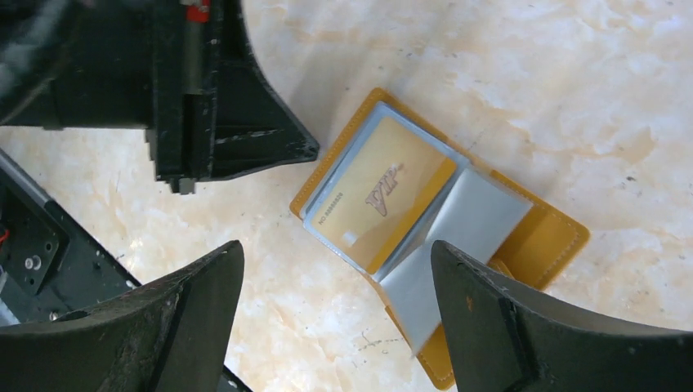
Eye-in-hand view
Query: What's the distance from my viewpoint to the gold card at [395, 175]? Reply in plain English.
Result: The camera depth at the gold card at [395, 175] is 21.6 cm.
Query: gripper aperture needed for the gold card at [395, 175]? Reply in plain English.
Result: Width-wise, the gold card at [395, 175] comes in at 5.5 cm.
Query: Need the gold card at [395, 175]'s length. Reply in plain English.
Result: Along its longest axis, the gold card at [395, 175] measures 8.7 cm.
Query: Please report the distance between the lens and the card holder at [547, 238]. Reply in plain English.
Result: Measured from the camera, the card holder at [547, 238] is 19.9 cm away.
